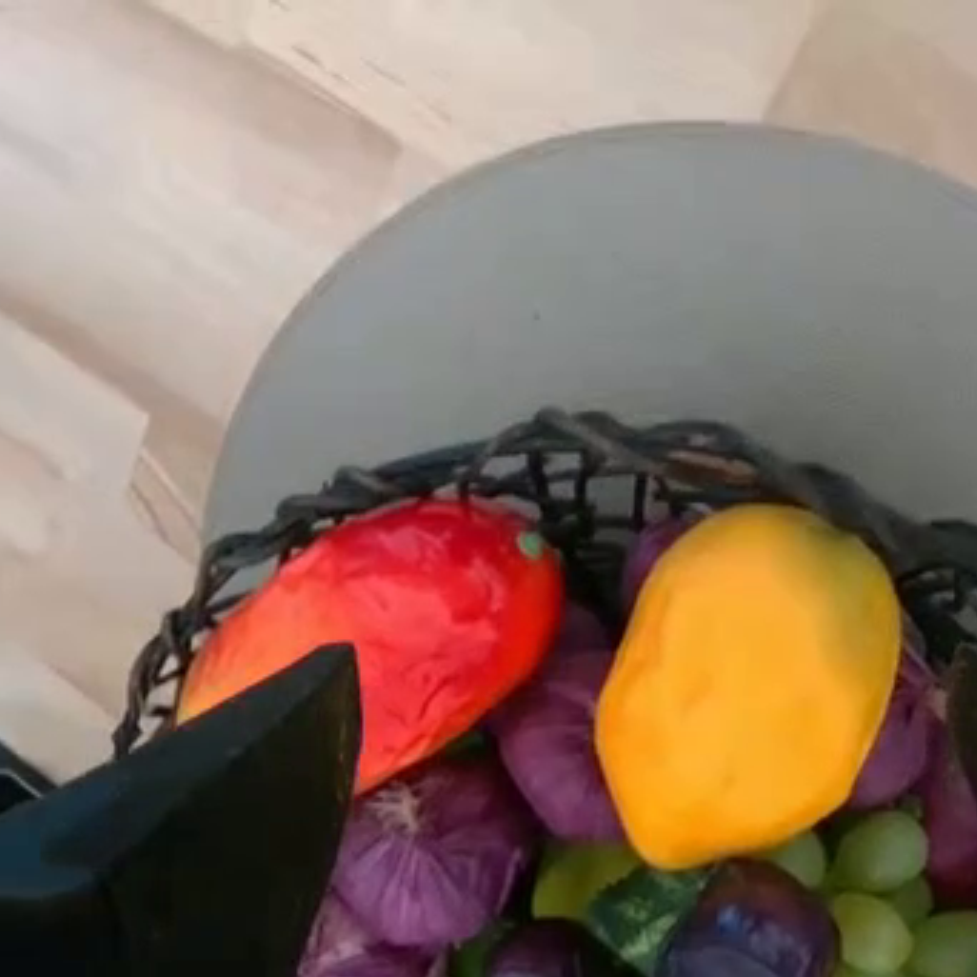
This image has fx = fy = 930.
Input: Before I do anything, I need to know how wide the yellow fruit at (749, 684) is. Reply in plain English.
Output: The estimated width of the yellow fruit at (749, 684) is 5.3 centimeters.
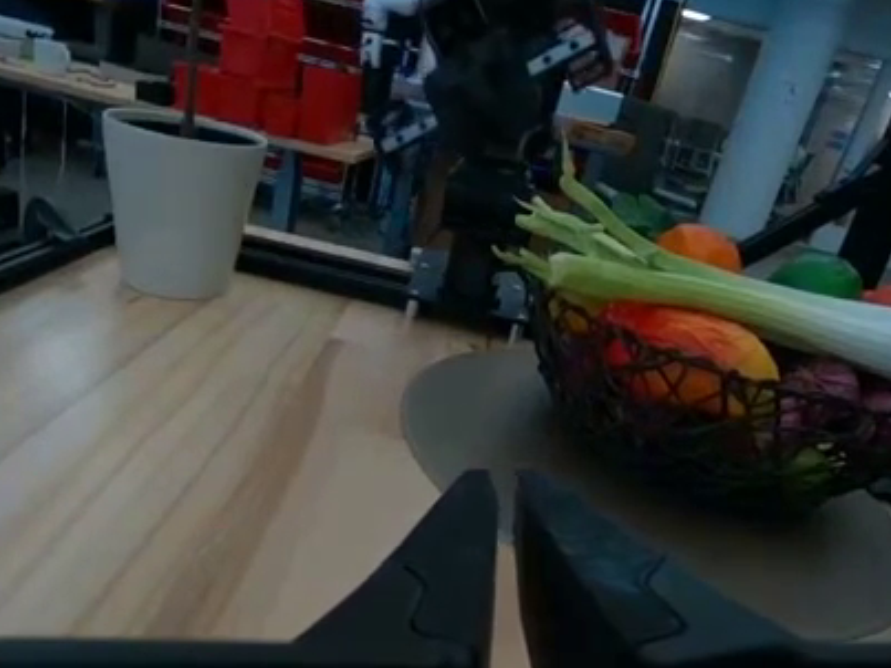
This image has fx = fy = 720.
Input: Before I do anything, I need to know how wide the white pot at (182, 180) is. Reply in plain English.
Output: The estimated width of the white pot at (182, 180) is 11.0 centimeters.
